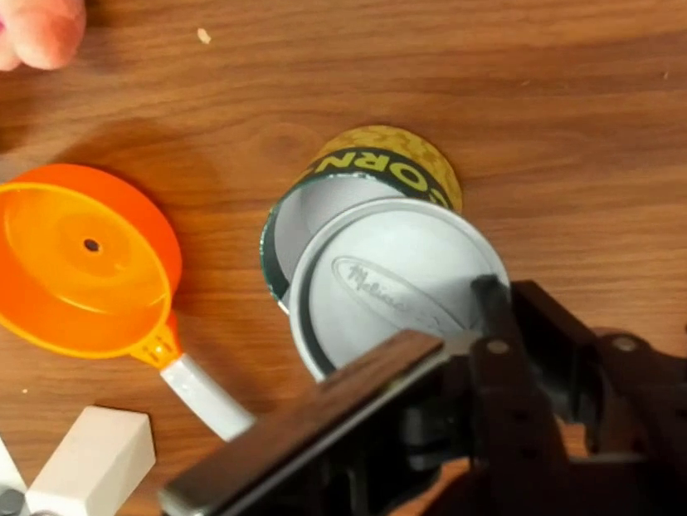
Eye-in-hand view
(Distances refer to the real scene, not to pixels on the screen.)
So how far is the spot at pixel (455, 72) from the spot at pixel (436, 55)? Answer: 9 mm
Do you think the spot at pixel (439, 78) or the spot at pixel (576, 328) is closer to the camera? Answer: the spot at pixel (576, 328)
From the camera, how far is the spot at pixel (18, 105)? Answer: 267 mm
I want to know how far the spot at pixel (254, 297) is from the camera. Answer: 283 mm
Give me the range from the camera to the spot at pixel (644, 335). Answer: 242 mm
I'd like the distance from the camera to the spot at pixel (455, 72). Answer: 214 mm
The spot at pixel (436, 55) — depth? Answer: 213 mm
